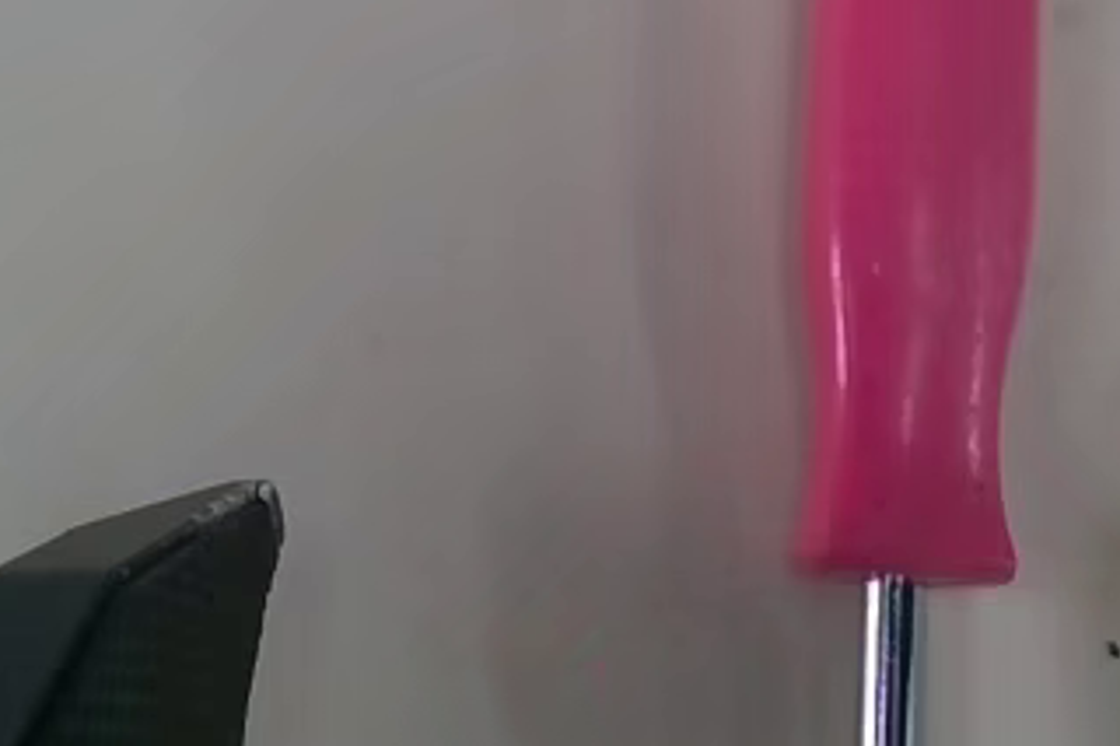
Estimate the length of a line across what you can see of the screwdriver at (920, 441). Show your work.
True span ≈ 1.6 cm
Edge pixels: (810, 437), (999, 444)
Span in the image = √((999 − 810)² + (444 − 437)²) = 189 px
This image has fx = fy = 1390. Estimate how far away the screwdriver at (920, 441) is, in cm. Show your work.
Distance = focal length × true span / span in the image = 1390 × 1.6 / 189 = 11.8 cm
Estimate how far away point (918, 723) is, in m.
0.123
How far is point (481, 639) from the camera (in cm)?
12.5
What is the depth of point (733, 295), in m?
0.133
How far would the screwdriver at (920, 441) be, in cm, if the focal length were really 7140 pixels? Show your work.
Distance = focal length × true span / span in the image = 7140 × 1.6 / 189 = 60.4 cm
